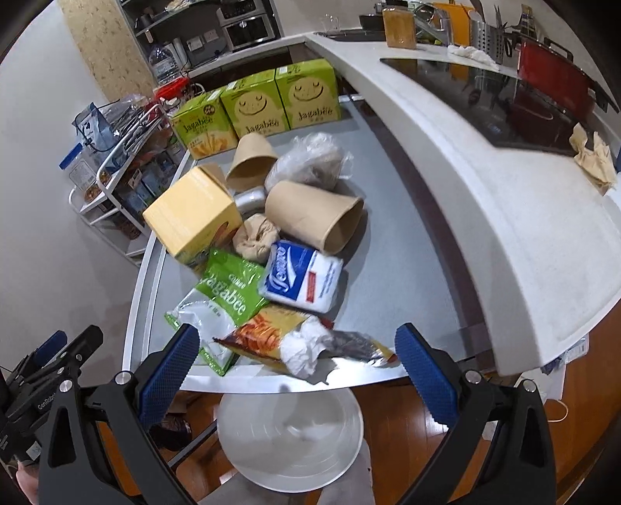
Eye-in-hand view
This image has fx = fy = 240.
Operator: Left or right: which way does the brown paper cup @ (322, 218) travel to reach the green snack bag @ (225, 298) in this shot?
Robot: left
Operator: With respect to the picture, does the brown paper cup @ (322, 218) head down or up to reach the green snack bag @ (225, 298)?
Robot: down
